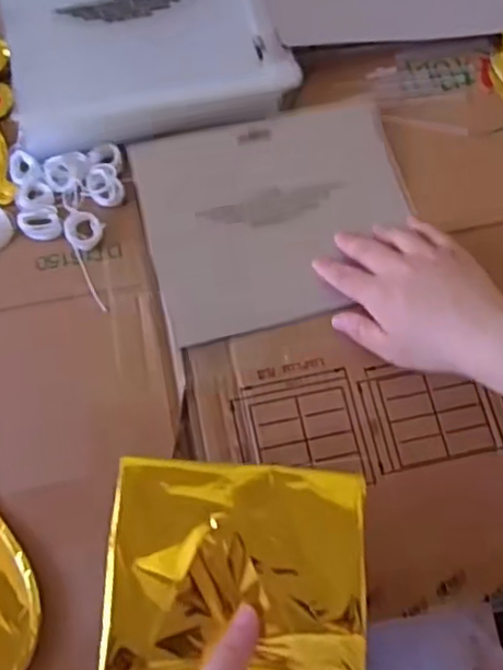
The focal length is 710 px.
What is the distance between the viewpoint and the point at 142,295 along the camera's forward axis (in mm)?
515

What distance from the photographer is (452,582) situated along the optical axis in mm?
447

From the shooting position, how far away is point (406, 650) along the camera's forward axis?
1.797ft

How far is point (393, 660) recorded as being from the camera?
1.814 feet

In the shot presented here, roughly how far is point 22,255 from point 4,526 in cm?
19.7

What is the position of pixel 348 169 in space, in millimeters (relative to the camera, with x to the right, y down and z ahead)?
(75, -129, 546)

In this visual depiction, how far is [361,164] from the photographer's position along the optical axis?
54.6 centimetres

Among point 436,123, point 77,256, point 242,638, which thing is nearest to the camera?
point 242,638

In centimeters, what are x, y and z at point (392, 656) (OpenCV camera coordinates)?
(10.8, 24.6, 55.4)

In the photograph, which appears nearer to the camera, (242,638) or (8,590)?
(242,638)

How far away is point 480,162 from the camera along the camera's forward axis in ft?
1.830

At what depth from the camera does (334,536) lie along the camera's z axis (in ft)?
1.288

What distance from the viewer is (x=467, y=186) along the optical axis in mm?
550

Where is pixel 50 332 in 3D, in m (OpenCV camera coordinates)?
(-0.143, -0.003, 0.502)

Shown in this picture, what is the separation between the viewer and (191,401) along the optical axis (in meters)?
0.488

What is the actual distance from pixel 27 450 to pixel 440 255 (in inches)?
11.76

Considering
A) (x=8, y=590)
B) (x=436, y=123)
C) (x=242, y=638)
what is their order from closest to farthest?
(x=242, y=638)
(x=8, y=590)
(x=436, y=123)

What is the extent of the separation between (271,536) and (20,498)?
0.173 meters

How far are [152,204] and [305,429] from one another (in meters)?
0.200

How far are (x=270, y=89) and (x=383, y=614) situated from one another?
1.285 ft

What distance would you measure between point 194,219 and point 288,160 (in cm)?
8.8

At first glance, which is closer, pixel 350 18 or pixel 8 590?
pixel 8 590
